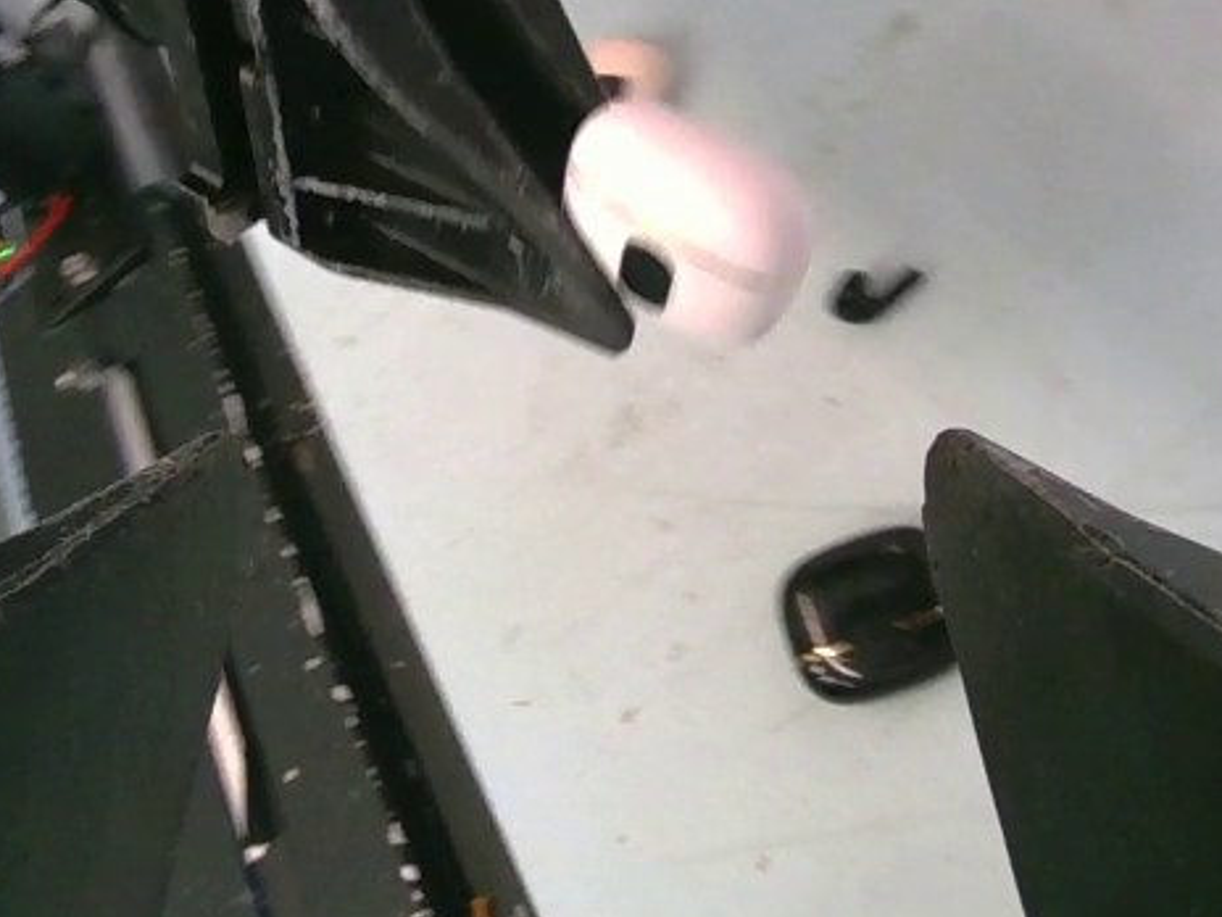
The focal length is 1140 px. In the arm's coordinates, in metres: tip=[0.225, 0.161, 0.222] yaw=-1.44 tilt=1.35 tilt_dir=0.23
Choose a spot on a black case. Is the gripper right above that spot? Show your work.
Black case: pixel (859, 610)
Going straight down, the gripper lands at: (898, 656)
Gap right in the picture ≈ -0.009 m
Gap up in the picture ≈ 0.013 m
Picture right, in the arm's axes = (cos(yaw), sin(yaw)) = (cos(-1.44), sin(-1.44)) = (0.130, -0.991)
Picture up, in the arm's axes = (-sin(yaw), cos(yaw)) = (0.991, 0.130)
Move = gap right × picture right + gap up × picture up = -0.009 × (0.130, -0.991) + 0.013 × (0.991, 0.130) = (0.012, 0.011) m
New position = tip + move = (0.225, 0.161) + (0.012, 0.011) = (0.237, 0.172) m
Distance to move = √(0.012² + 0.011²) = 0.016 m
Lined up (within 0.02 m)? 0.016 < 0.02, so yes
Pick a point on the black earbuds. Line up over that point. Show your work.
Black earbuds: pixel (878, 293)
Going straight down, the gripper lands at: (898, 656)
Gap right in the picture ≈ 0.003 m
Gap up in the picture ≈ 0.118 m
Picture right, in the arm's axes = (cos(yaw), sin(yaw)) = (cos(-1.44), sin(-1.44)) = (0.130, -0.991)
Picture up, in the arm's axes = (-sin(yaw), cos(yaw)) = (0.991, 0.130)
Move = gap right × picture right + gap up × picture up = 0.003 × (0.130, -0.991) + 0.118 × (0.991, 0.130) = (0.117, 0.012) m
New position = tip + move = (0.225, 0.161) + (0.117, 0.012) = (0.342, 0.173) m
Distance to move = √(0.117² + 0.012²) = 0.118 m
Lined up to begin with (within 0.02 m)? 0.118 ≥ 0.02, so no
